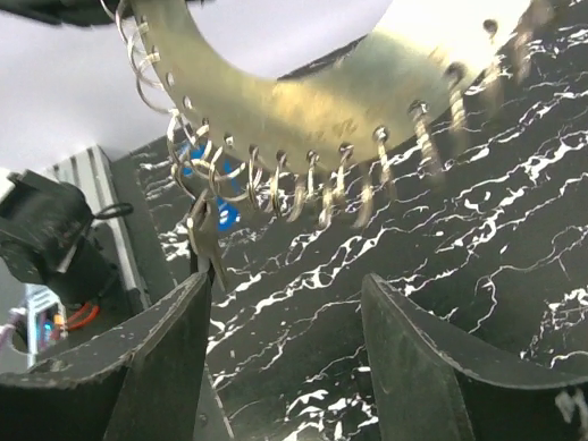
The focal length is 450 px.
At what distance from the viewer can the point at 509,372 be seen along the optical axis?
0.224 ft

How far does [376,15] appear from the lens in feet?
2.599

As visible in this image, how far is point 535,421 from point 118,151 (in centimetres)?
77.9

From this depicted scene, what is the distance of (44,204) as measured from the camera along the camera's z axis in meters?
0.398

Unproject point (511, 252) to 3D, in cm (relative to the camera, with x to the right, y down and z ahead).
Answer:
(19.7, 2.9, 40.2)

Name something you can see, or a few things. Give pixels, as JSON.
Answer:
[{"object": "flat pale metal band", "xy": [297, 86]}]

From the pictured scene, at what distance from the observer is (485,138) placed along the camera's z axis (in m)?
0.507

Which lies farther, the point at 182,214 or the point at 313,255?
the point at 182,214

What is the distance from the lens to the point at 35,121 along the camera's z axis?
0.664 m

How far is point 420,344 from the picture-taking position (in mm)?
86

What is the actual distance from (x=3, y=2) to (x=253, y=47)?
24.02 inches

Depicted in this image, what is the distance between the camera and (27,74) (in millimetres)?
619

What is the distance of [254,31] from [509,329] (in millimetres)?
584

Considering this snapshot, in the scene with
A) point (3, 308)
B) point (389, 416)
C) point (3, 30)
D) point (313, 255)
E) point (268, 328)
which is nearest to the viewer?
point (389, 416)

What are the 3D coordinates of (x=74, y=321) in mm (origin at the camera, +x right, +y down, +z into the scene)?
(-233, 107, 465)

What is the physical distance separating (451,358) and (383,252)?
365 mm

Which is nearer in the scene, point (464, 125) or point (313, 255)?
point (313, 255)

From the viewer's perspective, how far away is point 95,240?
54.3 cm
